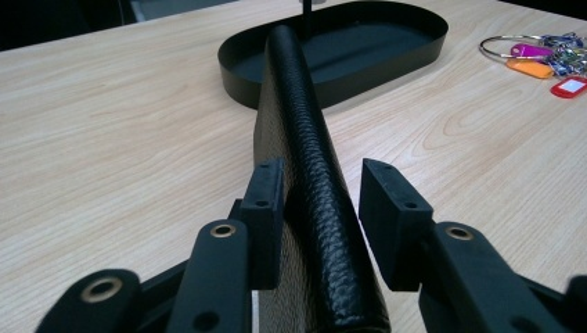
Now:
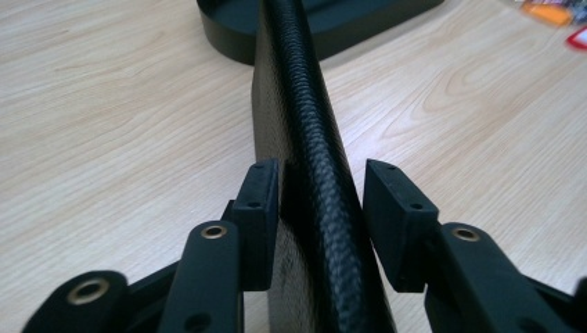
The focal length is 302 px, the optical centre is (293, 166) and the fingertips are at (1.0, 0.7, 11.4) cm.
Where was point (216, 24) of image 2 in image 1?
[233, 75]
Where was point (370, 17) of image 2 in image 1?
[370, 70]
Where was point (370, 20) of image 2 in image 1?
[370, 72]
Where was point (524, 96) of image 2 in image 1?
[517, 136]
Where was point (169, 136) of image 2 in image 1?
[187, 170]
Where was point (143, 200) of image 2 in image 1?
[160, 226]
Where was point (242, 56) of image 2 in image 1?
[256, 102]
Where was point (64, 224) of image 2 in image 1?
[84, 247]
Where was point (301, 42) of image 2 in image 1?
[300, 78]
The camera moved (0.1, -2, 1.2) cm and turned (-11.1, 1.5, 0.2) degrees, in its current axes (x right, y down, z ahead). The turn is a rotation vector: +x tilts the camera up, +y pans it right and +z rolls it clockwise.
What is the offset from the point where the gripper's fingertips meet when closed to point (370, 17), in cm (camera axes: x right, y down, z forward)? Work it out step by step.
In image 1: (370, 70)
Lens distortion: small
Corrected for the turn = (370, 70) rotated by (11.1, -1.5, -0.2) degrees = (367, 1)
Shift in y = 1 − 17 = -16 px
Pixels from centre = 1 − 166 = -165 px
Depth = (focal length × move down − pixels from centre × move ahead) / shift = (302 × (-2) − (-165) × 1.2) / (-16) = (-604 − (-198)) / (-16) = -406 / (-16) = 25.4 cm
Right of the camera ≈ 6.5 cm
Down from the camera ≈ -12.7 cm
From the fingertips = (right, down, depth) − fingertips = (6.5, -12.7, 25.4) − (1.0, 0.7, 11.4) = (5.5, -13.4, 14.0) cm
Between the fingers? no
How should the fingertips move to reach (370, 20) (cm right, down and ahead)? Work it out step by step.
In image 1: (370, 72)
Lens distortion: small, but there's too little parallax to triangulate reliably
Estimated depth ≈ 26.5 cm
Right of the camera ≈ 6.8 cm
Down from the camera ≈ -13.0 cm
From the fingertips = (right, down, depth) − fingertips = (6.8, -13.0, 26.5) − (1.0, 0.7, 11.4) = (5.8, -13.7, 15.1) cm
Between the fingers? no
